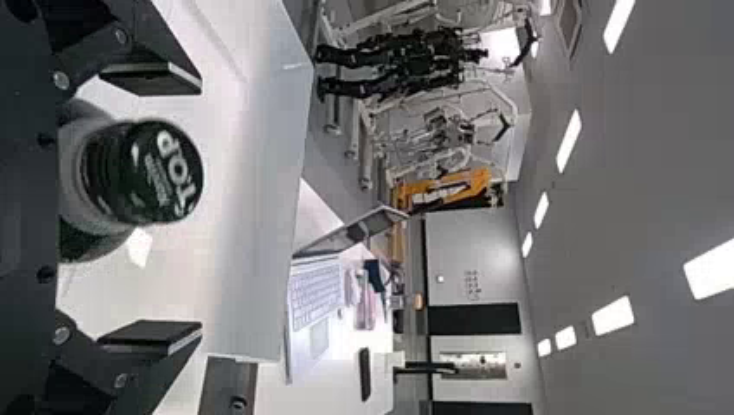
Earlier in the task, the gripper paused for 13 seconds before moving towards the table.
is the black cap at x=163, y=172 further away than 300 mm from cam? No
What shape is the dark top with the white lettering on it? Round
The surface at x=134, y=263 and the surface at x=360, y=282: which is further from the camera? The surface at x=360, y=282
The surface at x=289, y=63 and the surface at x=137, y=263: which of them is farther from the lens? The surface at x=289, y=63
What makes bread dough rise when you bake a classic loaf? Yeast
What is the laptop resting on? A white table
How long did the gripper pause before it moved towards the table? It paused for 13 seconds.
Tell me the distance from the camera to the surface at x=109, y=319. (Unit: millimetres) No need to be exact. 255 mm
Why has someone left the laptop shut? It isn't shut; it's open.
